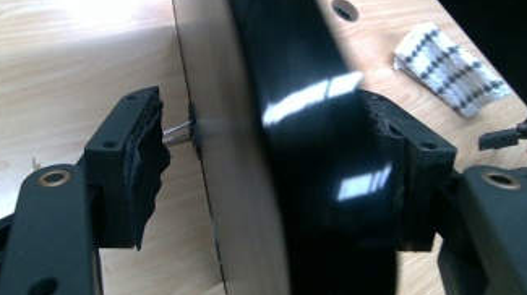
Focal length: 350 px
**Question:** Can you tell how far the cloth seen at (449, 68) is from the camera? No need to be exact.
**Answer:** 50 cm

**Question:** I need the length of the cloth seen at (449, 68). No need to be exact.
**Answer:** 14 cm

